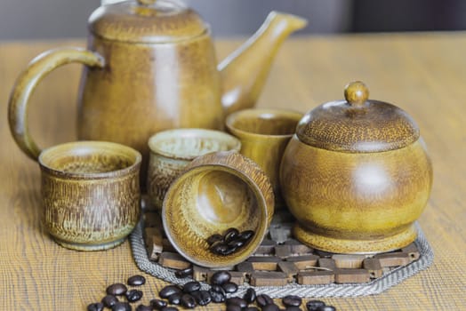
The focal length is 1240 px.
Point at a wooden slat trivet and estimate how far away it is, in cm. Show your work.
Position in the image: (283, 259)
Opposite edges: (147, 248), (416, 259)
Size in the image = √((416 - 147)² + (259 - 248)²) = 269 px
Real size ≈ 16.6 cm
Depth = focal length × real size / size in the image = 1240 × 16.6 / 269 = 76.5 cm
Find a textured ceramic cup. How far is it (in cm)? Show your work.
Position in the image: (217, 206)
Opposite edges: (175, 248), (258, 166)
Size in the image = √((258 - 175)² + (248 - 166)²) = 117 px
Real size ≈ 7.4 cm
Depth = focal length × real size / size in the image = 1240 × 7.4 / 117 = 78.4 cm
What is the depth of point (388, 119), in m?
0.762
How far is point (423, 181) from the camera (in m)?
0.766
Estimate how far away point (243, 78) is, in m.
0.935
